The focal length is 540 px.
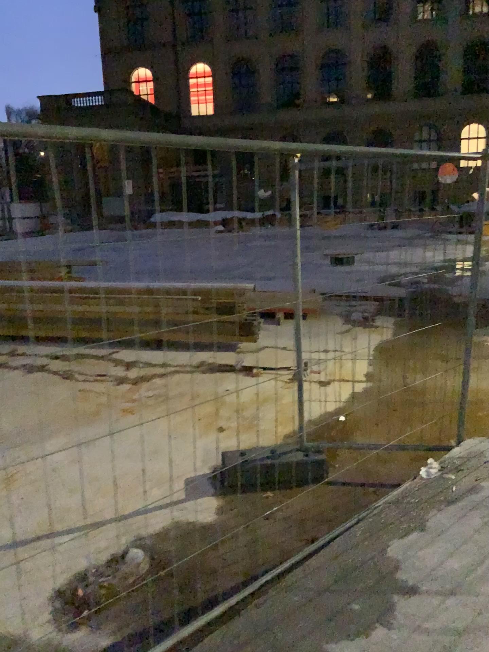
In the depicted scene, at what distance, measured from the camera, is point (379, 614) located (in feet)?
6.70

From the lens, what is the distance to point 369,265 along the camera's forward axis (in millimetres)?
2553

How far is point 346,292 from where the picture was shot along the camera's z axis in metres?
2.51

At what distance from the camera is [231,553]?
261cm

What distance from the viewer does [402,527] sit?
2.55 metres

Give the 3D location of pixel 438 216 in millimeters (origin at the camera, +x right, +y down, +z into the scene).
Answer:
(1037, -545, 2887)

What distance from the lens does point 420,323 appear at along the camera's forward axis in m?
2.98

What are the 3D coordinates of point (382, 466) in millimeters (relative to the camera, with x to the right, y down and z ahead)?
(841, 893, 3285)

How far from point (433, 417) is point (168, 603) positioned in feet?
6.01

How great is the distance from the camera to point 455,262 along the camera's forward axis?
2971 millimetres

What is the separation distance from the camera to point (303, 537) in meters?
2.75

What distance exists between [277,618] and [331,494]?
1.08m

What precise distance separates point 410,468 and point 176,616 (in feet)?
5.41

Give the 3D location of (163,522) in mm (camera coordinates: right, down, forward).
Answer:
(-454, 1148, 3059)

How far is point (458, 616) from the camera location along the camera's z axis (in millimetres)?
2004
